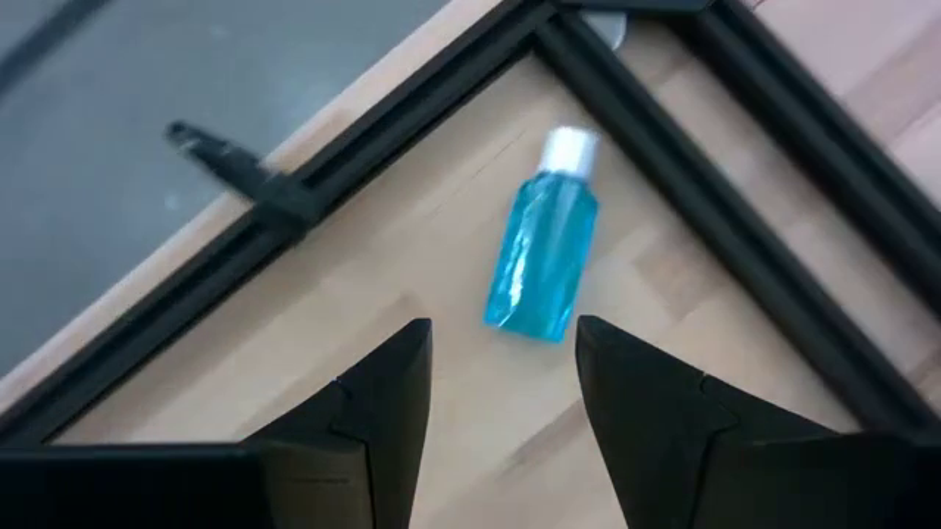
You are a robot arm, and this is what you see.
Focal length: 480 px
1. Can you estimate how wide the white cap at column 569, row 146 actually is?
2.3 cm
2. I need the length of the blue bottle.
9.1 cm
3. Before I do anything, I need to know how wide the blue bottle is.
3.7 cm
